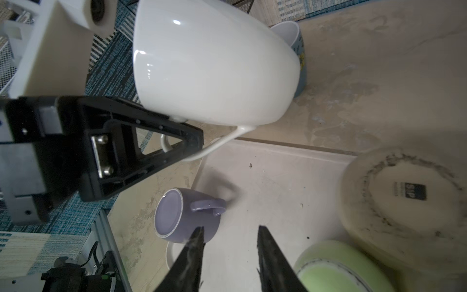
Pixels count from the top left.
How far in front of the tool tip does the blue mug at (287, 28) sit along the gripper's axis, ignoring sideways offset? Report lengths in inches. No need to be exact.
10 inches.

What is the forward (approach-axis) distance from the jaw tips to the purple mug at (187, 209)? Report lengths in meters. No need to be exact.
0.13 meters.

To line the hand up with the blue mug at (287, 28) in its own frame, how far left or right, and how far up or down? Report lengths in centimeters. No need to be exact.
Right by 10 centimeters, then up by 12 centimeters.

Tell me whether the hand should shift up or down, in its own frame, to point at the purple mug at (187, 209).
Down.

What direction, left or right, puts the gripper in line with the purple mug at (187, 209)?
Left.

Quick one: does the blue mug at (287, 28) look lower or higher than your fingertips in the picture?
Higher.

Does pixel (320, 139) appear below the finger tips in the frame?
No.

